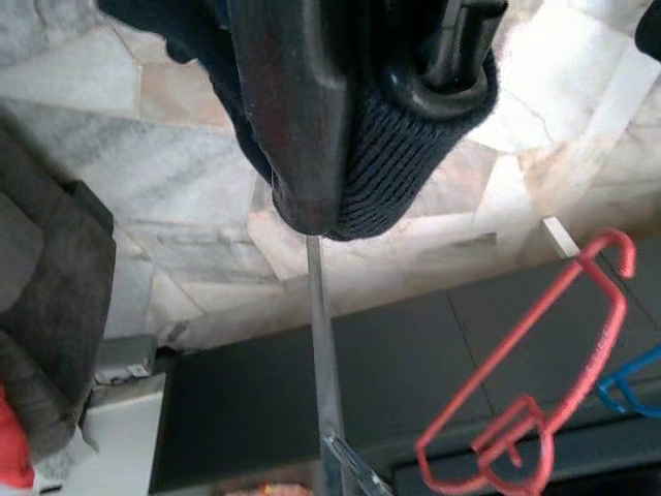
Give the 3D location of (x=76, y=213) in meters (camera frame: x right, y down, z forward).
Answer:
(-0.515, -0.084, 0.832)

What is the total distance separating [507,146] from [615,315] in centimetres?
80.4

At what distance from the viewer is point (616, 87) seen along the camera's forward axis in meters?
0.906

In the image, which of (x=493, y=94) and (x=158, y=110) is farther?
(x=158, y=110)

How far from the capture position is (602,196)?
1.156 m

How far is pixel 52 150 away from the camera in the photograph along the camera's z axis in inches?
33.14

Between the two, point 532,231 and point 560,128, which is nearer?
point 560,128

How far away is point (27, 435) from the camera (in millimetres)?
604

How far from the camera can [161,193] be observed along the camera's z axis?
951mm

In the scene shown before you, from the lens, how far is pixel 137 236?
3.385 feet

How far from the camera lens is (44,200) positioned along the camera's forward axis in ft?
2.505

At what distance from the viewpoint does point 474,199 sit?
1102 mm

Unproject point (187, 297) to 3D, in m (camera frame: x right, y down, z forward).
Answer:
(-0.427, 0.125, 1.226)

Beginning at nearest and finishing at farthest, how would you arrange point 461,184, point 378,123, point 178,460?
1. point 378,123
2. point 178,460
3. point 461,184

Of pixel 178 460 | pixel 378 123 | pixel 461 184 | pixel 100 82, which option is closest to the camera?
pixel 378 123

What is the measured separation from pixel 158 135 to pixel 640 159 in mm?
1180

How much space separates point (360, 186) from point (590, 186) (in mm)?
1270

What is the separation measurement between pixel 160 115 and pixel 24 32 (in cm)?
23.5

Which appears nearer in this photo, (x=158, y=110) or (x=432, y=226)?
(x=158, y=110)

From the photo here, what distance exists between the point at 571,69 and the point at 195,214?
2.935 feet

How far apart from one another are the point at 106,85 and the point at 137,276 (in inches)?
21.14

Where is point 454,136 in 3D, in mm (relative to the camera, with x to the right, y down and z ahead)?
(19, -18, 64)

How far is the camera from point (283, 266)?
1191 millimetres
